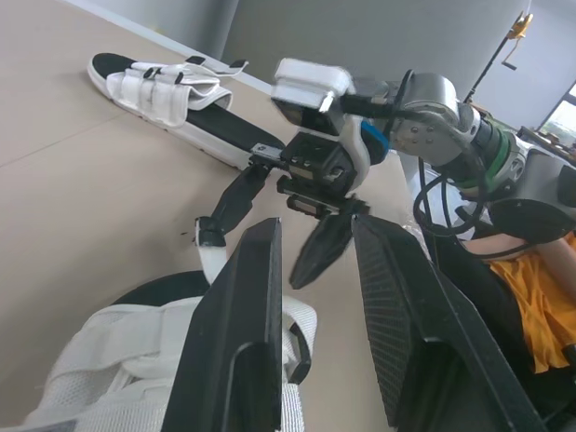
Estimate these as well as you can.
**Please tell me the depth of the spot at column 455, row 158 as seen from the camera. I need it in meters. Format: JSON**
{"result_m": 0.307}

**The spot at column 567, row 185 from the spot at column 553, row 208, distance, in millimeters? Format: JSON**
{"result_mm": 21}

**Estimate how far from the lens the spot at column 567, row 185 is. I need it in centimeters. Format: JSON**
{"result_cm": 30.5}

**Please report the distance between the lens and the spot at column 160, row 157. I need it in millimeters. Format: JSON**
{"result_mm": 369}

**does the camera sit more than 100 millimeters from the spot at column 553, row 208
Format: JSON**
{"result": true}

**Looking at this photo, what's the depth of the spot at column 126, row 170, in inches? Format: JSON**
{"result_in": 12.9}

